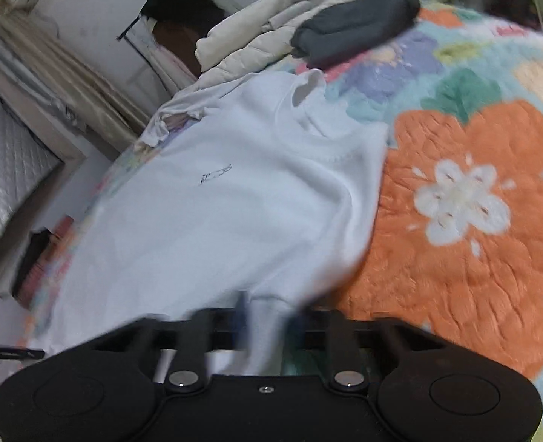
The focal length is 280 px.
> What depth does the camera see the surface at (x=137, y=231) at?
13.2 in
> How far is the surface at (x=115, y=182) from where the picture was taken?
32.1 in
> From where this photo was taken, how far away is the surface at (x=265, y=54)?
21.0 in
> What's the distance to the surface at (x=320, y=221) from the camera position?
6.7 in
